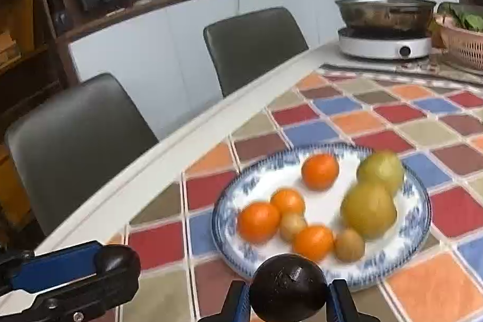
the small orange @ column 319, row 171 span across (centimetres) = 3.9
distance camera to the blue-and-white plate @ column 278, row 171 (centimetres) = 38.0
